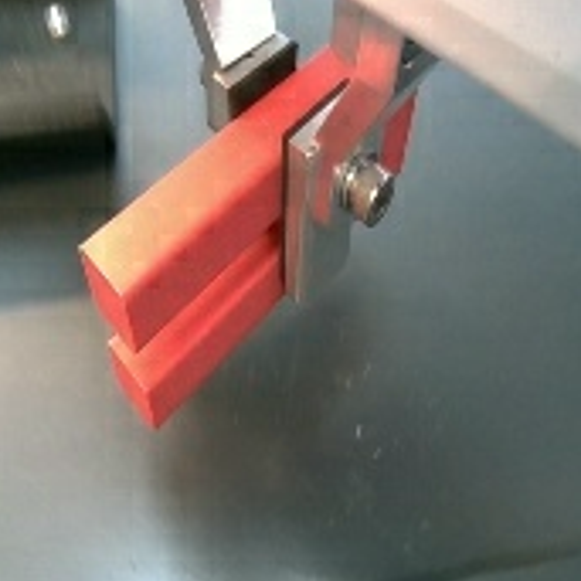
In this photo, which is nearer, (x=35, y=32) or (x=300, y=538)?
(x=300, y=538)

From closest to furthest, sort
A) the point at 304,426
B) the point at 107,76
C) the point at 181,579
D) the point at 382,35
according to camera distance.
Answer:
the point at 382,35 < the point at 181,579 < the point at 304,426 < the point at 107,76

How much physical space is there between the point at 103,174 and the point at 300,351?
0.095 metres

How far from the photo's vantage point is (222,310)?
0.137 meters

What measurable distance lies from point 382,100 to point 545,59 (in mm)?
46

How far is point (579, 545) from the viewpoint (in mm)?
156

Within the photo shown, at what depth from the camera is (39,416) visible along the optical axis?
0.521 ft

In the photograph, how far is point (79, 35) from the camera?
23.0cm

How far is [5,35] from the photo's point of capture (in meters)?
0.226

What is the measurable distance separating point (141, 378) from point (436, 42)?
0.087 meters

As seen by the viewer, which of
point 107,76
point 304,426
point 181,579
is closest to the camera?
point 181,579

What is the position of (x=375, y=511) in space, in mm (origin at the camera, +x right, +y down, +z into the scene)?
(25, 49, 155)

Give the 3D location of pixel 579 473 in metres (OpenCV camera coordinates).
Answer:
(0.089, 0.043, 0.166)

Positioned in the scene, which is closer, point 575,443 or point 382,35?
point 382,35

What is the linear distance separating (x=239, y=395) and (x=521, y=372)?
0.095m

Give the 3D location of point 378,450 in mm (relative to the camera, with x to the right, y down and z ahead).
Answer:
(27, 37, 164)

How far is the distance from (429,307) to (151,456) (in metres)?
0.102

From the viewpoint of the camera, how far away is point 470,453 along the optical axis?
16.6cm

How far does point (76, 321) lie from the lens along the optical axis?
17.5 centimetres

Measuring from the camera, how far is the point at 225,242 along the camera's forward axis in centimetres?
12.5

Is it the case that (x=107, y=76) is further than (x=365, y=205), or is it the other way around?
(x=107, y=76)

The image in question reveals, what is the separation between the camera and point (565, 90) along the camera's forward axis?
0.218 ft

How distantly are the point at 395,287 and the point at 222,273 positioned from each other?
2.99 inches
